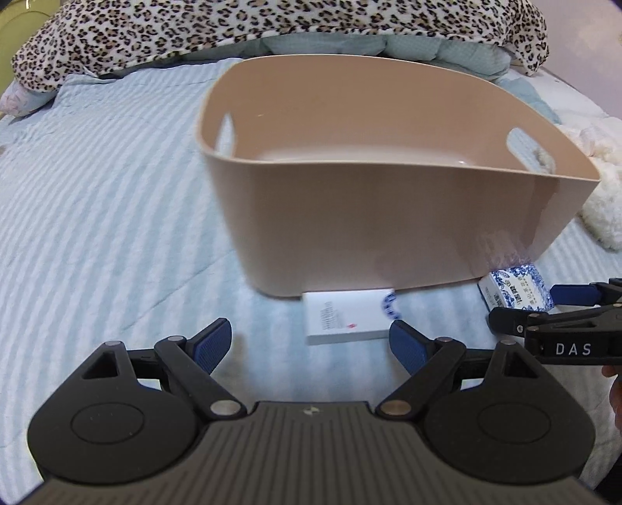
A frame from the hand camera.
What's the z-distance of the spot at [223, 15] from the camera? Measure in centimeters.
About 44.6 centimeters from the camera.
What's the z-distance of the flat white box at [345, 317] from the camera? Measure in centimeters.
About 17.2 centimeters from the camera.
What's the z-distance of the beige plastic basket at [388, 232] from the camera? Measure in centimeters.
About 13.9 centimeters from the camera.
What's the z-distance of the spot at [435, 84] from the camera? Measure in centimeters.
About 25.6 centimeters from the camera.
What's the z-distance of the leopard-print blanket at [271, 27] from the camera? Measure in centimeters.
About 48.5 centimeters from the camera.
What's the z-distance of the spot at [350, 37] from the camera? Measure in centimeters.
About 52.8 centimeters from the camera.
